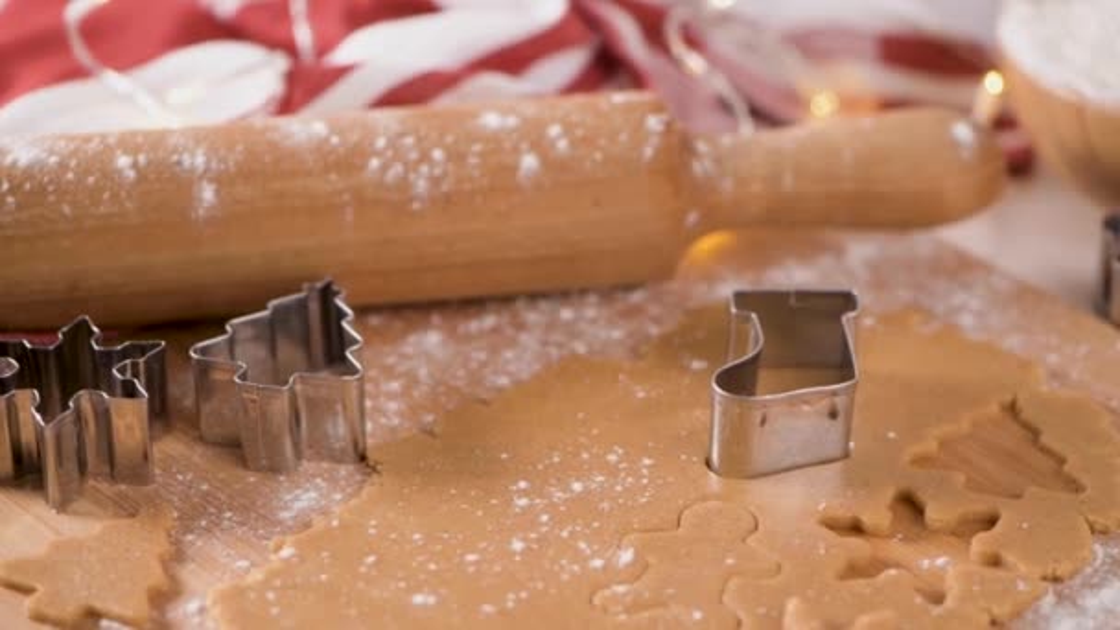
**Question:** Can you estimate how wide the metal cookie cutter seen at (284, 382) actually is in millimeters?
**Answer:** 43 millimetres

**Question:** What depth does the camera see the metal cookie cutter seen at (284, 382) at in millimeters?
**Answer:** 626 millimetres

